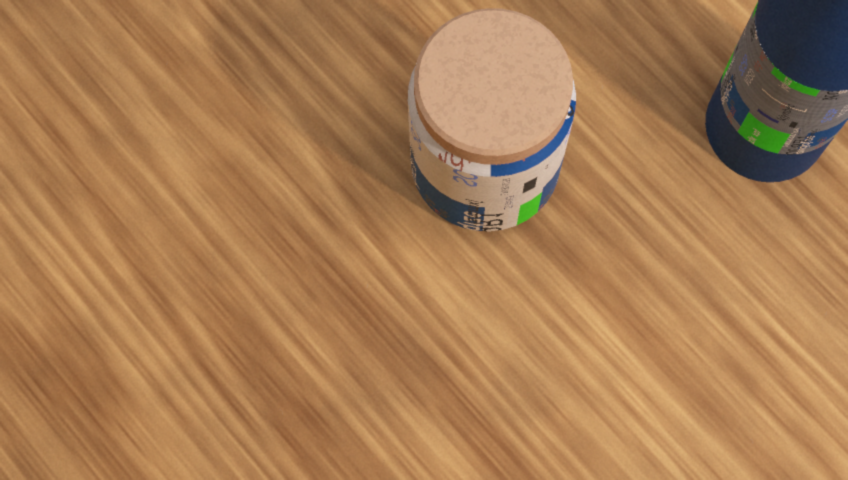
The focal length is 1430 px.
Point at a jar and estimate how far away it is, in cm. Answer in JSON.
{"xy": [489, 118], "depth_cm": 59.2}
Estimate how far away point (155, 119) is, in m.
0.706
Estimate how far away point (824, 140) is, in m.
0.647
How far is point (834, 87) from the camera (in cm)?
58.0
